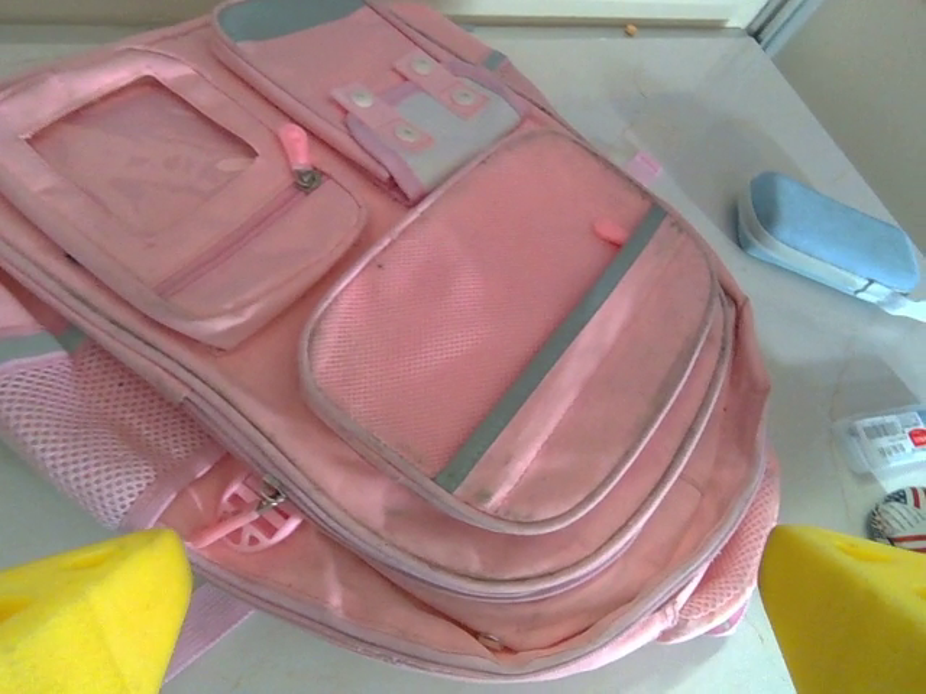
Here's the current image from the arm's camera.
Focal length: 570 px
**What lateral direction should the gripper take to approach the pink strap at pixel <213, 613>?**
left

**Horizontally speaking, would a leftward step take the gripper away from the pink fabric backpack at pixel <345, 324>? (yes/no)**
no

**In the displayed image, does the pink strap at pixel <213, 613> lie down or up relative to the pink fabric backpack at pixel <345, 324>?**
down

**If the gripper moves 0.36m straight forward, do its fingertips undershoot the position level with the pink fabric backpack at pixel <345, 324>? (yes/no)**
no

